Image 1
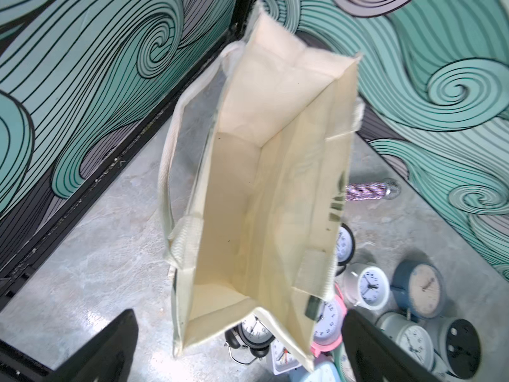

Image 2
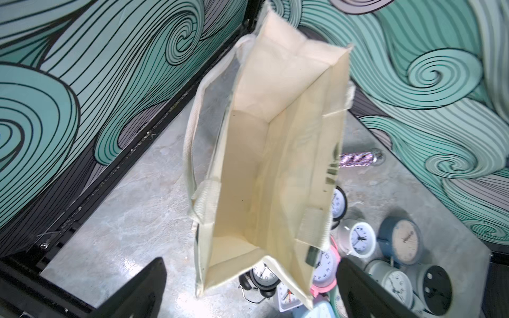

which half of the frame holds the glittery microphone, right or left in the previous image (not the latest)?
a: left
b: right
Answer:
b: right
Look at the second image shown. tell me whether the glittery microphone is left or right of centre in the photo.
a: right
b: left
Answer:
a: right
